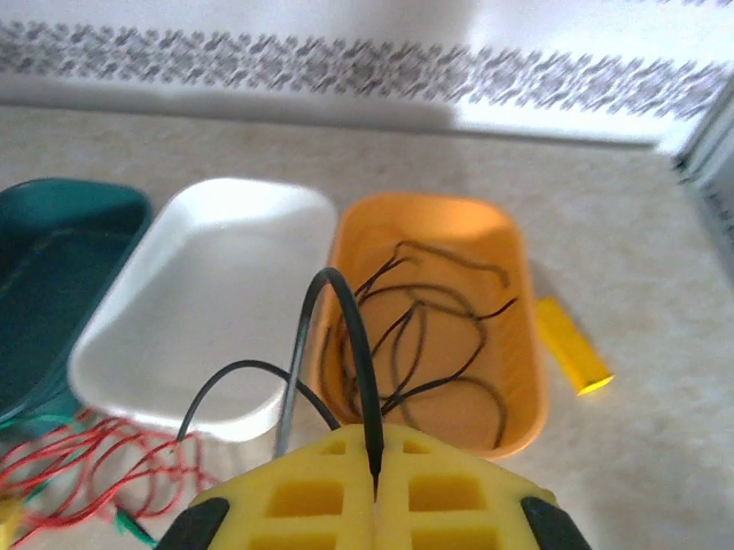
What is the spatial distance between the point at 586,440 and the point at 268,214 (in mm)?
355

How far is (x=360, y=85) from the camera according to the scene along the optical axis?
0.590 meters

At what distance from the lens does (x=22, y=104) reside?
0.656 m

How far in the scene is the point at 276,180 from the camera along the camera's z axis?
1.783 ft

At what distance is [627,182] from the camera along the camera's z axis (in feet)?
1.806

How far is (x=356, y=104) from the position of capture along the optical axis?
61.1cm

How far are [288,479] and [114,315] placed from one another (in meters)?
0.344

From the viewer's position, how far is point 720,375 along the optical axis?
0.390m

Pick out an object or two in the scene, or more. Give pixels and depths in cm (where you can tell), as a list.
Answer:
- orange tub [459, 224]: 44.3 cm
- black cable [334, 274]

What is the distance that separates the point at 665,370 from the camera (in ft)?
1.284

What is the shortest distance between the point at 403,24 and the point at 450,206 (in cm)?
25.3

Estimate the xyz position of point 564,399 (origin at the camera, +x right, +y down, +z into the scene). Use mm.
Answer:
(165, 100, 374)

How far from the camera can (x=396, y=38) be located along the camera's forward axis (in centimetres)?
54.1

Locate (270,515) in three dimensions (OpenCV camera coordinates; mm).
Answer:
(-14, 33, 63)

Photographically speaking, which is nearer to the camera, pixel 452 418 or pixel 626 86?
pixel 452 418

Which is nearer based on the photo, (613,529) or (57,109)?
(613,529)

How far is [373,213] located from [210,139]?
290mm
